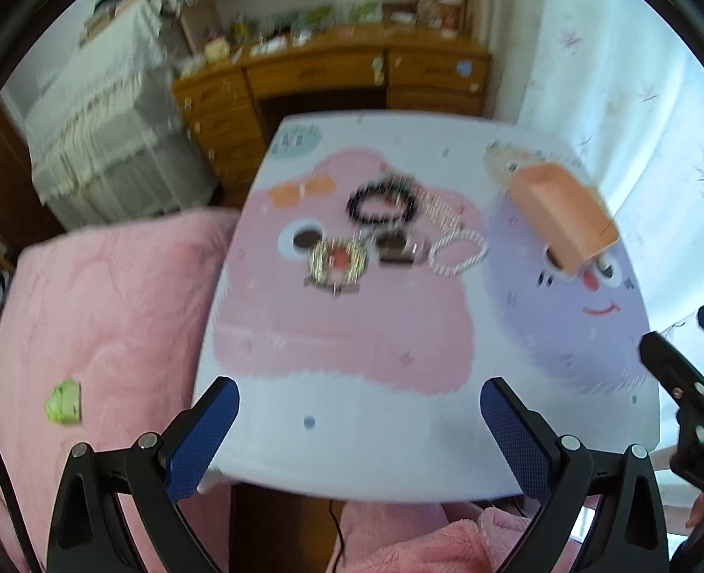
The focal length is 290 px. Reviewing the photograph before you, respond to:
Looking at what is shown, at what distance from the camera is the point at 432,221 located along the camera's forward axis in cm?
38.6

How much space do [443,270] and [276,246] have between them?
23.0 cm

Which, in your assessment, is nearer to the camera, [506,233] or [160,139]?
[506,233]

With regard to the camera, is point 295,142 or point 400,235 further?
point 295,142

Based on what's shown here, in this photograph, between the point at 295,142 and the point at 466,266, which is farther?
the point at 295,142

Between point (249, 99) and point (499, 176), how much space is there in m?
0.943

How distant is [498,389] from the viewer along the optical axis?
0.307 ft

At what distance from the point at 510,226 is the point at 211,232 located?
62.7cm

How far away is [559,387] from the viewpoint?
26.2cm

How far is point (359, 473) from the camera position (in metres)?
0.253

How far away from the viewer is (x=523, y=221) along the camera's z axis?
375 mm

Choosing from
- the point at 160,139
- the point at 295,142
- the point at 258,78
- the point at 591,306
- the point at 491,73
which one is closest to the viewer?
the point at 591,306

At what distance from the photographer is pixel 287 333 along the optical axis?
0.334 m

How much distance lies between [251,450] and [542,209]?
0.488m

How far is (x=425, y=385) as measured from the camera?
289mm

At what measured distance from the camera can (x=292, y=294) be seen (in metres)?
0.357

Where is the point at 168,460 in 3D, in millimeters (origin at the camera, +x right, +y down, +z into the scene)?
(-51, 47, 56)

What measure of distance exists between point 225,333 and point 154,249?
44.4 cm

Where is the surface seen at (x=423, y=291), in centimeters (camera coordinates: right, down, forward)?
(8.6, 0.6, 33.9)

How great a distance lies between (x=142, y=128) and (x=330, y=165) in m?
1.030

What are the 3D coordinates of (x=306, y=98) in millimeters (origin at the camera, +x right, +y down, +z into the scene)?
(-169, -692, 887)

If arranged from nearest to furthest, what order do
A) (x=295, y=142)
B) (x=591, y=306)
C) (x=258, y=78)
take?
(x=591, y=306) → (x=295, y=142) → (x=258, y=78)

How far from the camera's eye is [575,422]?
0.783 ft
